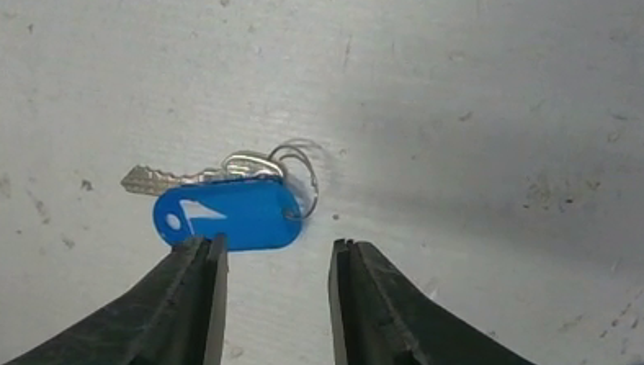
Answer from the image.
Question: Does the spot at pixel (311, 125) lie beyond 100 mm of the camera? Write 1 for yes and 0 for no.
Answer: 1

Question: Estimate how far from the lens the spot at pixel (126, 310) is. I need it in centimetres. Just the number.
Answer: 9.8

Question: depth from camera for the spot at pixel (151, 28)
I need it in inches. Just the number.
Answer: 8.0

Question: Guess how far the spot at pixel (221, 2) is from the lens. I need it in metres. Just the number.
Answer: 0.196

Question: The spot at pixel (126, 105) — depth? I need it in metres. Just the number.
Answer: 0.213

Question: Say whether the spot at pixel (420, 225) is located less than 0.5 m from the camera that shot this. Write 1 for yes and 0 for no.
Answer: 1

